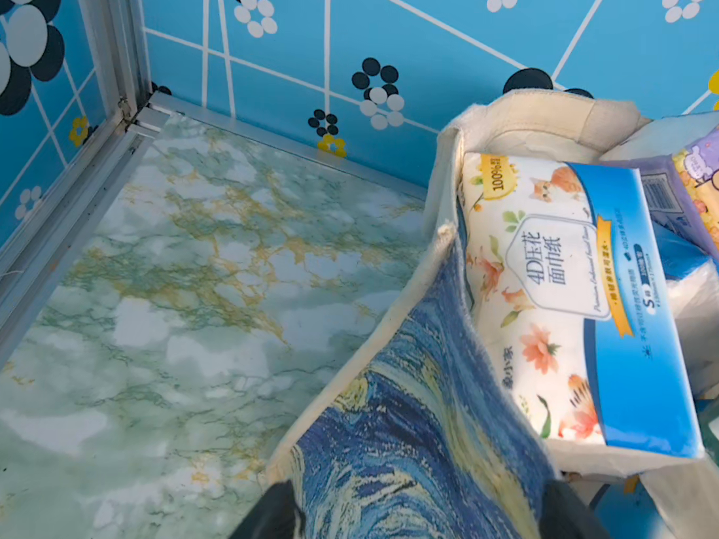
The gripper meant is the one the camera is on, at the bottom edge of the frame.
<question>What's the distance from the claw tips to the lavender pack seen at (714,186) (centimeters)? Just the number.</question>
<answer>22.8</answer>
